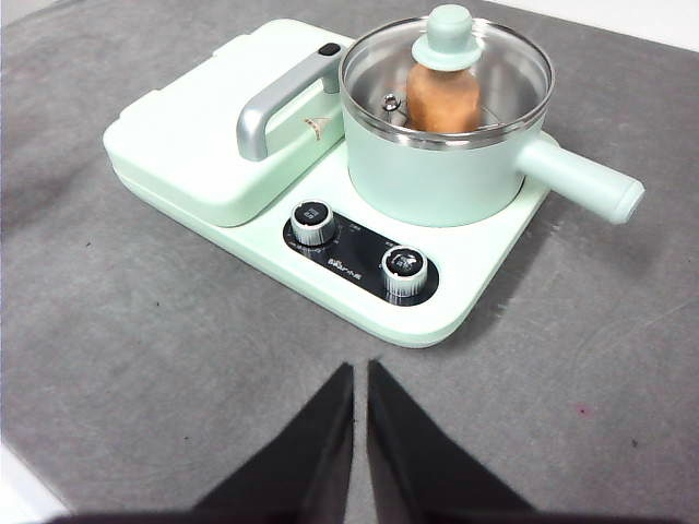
Input: What's the depth to the surface at 104,252, in mm? Answer in a sentence.
Output: I'd estimate 460 millimeters.
Input: Identify the one closer to the camera: the surface at 506,313 or the surface at 665,131. Answer in a sentence.
Output: That would be the surface at 506,313.
Input: Distance of the surface at 179,277 relative to the surface at 257,371, in mm? Tell me briefly.
Output: ~123 millimeters
Input: For the log: distance between the surface at 605,94 and the surface at 665,131, in mm? Tell me briefly.
Output: About 81 millimeters.
